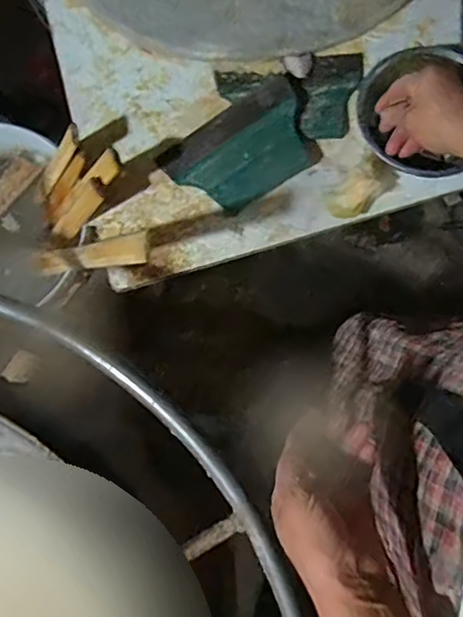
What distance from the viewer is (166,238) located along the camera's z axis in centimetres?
68.0

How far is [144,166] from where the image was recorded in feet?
2.276

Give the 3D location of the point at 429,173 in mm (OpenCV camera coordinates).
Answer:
(228, -155, 602)

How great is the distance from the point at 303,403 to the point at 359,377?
32.8cm

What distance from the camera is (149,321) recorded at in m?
0.967

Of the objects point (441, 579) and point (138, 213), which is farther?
point (138, 213)

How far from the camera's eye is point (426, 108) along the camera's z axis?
0.474m

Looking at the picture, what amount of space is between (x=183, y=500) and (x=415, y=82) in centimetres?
63.5

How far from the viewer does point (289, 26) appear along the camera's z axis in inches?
26.91

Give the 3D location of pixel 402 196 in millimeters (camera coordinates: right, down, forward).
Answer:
(214, -141, 660)

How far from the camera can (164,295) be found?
39.55 inches

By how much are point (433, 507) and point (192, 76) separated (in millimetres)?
584

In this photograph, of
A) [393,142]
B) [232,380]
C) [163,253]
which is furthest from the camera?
[232,380]

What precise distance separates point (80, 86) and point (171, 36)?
0.142 metres

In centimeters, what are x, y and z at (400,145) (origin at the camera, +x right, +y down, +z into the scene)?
(17.8, -17.1, 54.8)

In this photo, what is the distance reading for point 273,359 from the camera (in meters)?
1.062

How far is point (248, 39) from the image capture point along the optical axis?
0.687 m

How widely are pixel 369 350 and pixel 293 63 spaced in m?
0.398

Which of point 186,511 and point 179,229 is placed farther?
point 186,511

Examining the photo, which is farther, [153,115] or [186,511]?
[186,511]

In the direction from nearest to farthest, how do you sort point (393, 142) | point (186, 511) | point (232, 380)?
point (393, 142)
point (186, 511)
point (232, 380)

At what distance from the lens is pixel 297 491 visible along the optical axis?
0.407 metres

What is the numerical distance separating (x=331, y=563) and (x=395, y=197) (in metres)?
0.438
